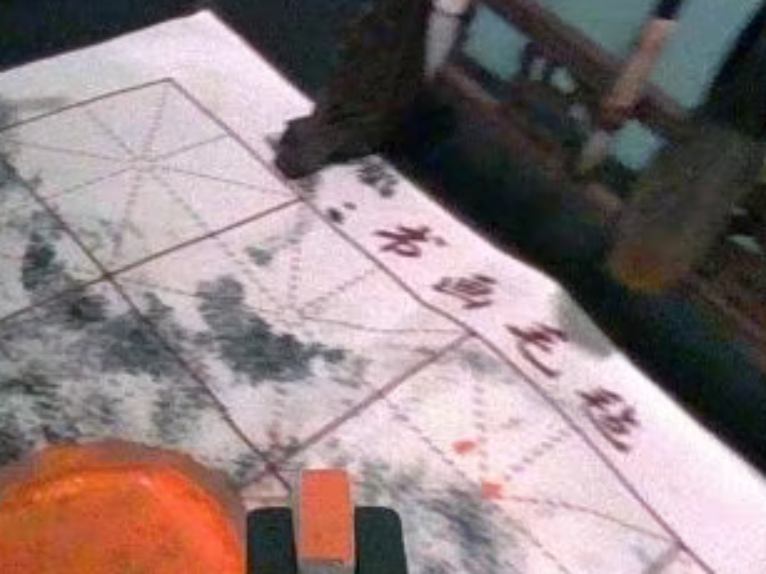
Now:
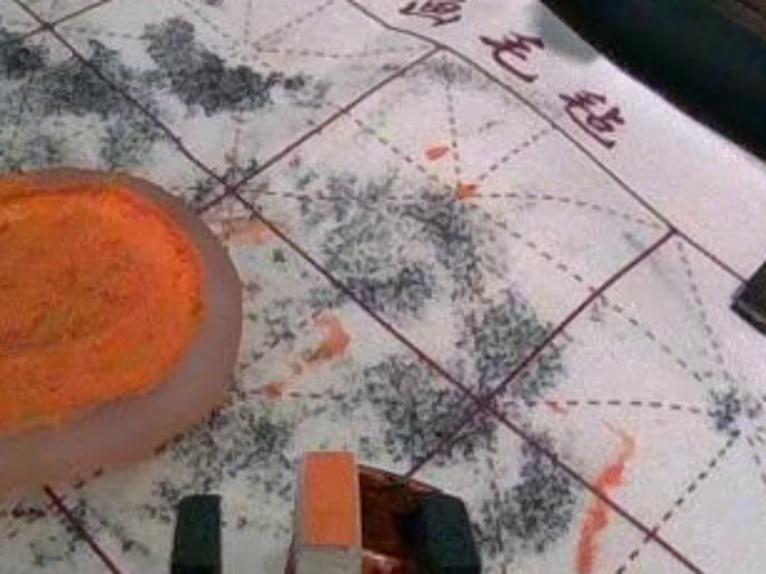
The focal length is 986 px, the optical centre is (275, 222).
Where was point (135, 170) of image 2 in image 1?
[184, 441]
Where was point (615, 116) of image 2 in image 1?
[629, 417]
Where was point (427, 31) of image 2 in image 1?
[459, 313]
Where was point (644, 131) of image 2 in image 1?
[657, 435]
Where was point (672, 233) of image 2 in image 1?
[680, 549]
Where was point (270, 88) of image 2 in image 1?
[311, 359]
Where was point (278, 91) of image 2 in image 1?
[318, 362]
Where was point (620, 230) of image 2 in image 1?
[631, 544]
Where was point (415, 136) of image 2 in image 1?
[445, 426]
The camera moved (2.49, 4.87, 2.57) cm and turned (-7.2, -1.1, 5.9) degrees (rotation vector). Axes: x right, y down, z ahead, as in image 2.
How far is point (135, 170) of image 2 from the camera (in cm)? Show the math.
Same point in image 1: (184, 441)
Lens distortion: small
Without the rotation = (184, 441) rotated by (7.2, 1.1, -5.9) degrees = (221, 321)
Parallax in y = 321 − 170 = 151 px
Pixels from centre = 321 − 222 = 99 px
Depth = (focal length × move down − pixels from centre × move ahead) / parallax = (986 × 4.87 − 99 × 2.57) / 151 = (4801.82 − 254.43) / 151 = 4547.39 / 151 = 30.1 cm
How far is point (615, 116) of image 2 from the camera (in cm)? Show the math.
Same point in image 1: (629, 417)
Lens distortion: small
Without the rotation = (629, 417) rotated by (7.2, 1.1, -5.9) degrees = (657, 254)
Parallax in y = 254 − 116 = 138 px
Pixels from centre = 254 − 222 = 32 px
Depth = (focal length × move down − pixels from centre × move ahead) / parallax = (986 × 4.87 − 32 × 2.57) / 138 = (4801.82 − 82.24) / 138 = 4719.58 / 138 = 34.2 cm
